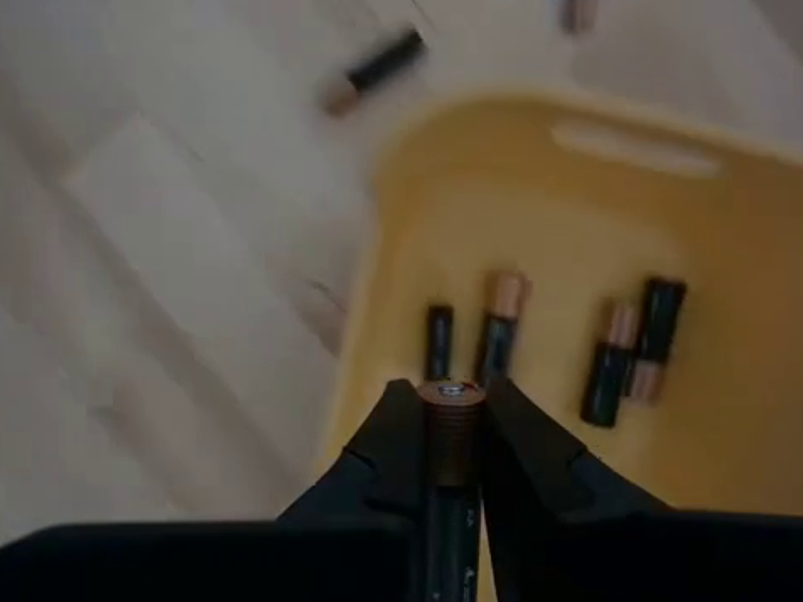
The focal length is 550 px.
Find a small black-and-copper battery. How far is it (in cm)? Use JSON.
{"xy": [609, 370], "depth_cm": 21.2}
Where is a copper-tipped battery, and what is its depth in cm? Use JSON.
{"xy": [452, 398], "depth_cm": 9.4}
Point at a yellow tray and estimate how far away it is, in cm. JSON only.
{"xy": [594, 196], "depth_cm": 21.2}
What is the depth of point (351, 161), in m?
0.210
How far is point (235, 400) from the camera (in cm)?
22.3
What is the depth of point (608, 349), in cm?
21.2
